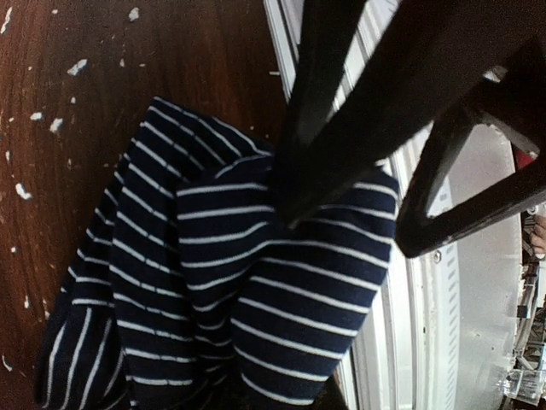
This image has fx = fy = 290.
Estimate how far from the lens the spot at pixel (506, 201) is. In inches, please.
2.7 inches

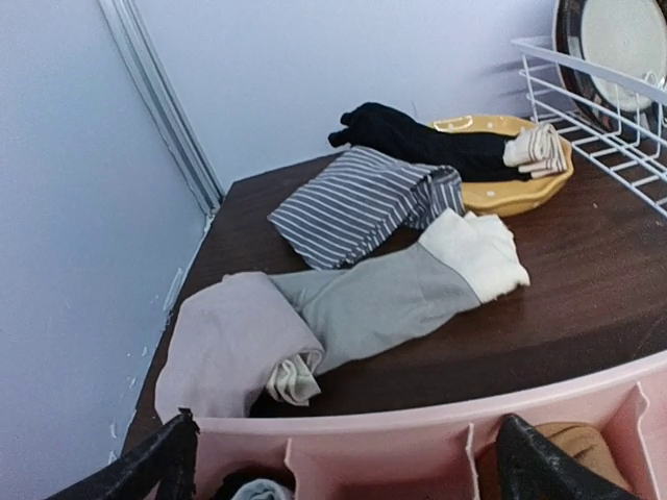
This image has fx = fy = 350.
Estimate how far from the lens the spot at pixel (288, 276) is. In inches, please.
10.8 inches

